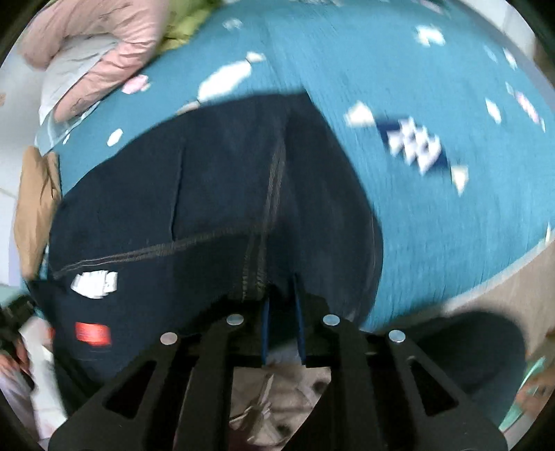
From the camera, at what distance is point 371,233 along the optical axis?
0.181 metres

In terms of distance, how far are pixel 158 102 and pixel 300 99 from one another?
263 mm

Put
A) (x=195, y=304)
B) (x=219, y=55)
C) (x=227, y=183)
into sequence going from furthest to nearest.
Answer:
(x=219, y=55) > (x=227, y=183) > (x=195, y=304)

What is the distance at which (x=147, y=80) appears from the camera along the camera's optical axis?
328 mm

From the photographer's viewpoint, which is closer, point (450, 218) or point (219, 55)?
point (450, 218)

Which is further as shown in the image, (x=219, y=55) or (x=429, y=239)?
(x=219, y=55)

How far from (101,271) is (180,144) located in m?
0.196

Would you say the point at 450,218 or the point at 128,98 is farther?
the point at 128,98

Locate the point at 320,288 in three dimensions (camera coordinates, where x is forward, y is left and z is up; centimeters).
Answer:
(15.8, -3.4, -4.9)

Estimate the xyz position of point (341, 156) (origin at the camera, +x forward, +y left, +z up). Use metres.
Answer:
(0.202, -0.065, 0.070)

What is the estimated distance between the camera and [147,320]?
0.171 metres

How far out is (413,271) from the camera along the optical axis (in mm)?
171

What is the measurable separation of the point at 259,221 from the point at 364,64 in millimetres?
294

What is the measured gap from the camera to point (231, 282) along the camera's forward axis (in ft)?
0.559

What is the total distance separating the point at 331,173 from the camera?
0.191 meters

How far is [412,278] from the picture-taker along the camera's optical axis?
17.0 centimetres

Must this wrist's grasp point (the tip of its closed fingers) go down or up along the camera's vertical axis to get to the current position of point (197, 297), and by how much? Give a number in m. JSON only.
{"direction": "down", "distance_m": 0.027}

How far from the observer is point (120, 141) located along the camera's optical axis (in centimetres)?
29.1

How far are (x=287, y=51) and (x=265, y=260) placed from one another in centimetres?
33.6

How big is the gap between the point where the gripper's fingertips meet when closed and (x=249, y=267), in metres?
0.048

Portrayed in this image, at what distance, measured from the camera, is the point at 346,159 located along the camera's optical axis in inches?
8.06

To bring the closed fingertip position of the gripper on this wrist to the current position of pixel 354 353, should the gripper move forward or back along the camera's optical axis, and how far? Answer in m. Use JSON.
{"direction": "back", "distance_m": 0.074}

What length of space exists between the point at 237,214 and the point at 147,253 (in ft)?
0.348

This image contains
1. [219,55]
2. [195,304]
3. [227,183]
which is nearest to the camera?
[195,304]

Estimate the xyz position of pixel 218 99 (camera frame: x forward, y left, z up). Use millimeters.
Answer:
(266, 86, 187)

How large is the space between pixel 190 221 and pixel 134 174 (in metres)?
0.128

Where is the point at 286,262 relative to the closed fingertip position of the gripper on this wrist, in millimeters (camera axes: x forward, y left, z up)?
(37, -7, 8)
